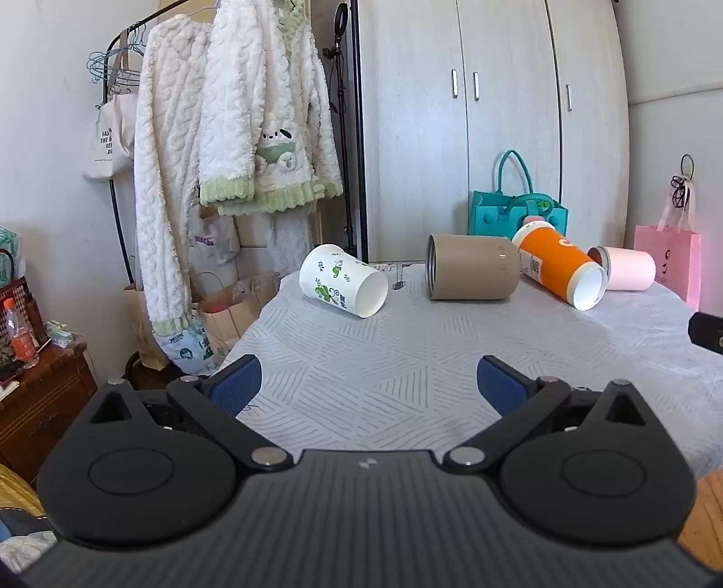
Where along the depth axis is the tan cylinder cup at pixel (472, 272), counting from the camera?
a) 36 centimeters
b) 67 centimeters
a)
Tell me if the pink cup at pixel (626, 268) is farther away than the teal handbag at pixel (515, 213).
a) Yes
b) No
b)
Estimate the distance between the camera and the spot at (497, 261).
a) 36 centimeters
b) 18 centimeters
a)
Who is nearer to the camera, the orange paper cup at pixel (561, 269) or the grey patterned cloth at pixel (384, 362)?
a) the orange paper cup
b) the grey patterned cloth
b)
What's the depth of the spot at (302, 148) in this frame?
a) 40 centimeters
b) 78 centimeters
b)
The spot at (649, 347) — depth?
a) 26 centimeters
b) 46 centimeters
a)
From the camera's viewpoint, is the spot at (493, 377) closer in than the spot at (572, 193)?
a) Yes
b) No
a)
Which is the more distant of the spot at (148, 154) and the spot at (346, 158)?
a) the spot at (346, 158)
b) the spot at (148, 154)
a)
